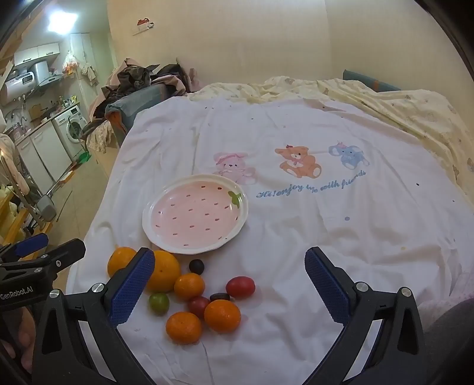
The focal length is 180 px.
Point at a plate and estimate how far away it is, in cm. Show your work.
Position in the image: (198, 213)
Endpoints: (143, 228), (247, 200)
Size in the image = √((247 - 143)² + (228 - 200)²) = 108 px
Physical size ≈ 19.6 cm
Distance = focal length × physical size / size in the image = 180 × 19.6 / 108 = 32.7 cm
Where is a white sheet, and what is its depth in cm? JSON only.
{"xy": [382, 207], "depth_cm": 27.2}
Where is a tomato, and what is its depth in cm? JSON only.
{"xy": [239, 288], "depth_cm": 21.7}
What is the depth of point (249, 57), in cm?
127.2
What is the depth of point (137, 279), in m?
0.082
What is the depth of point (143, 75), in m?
0.708
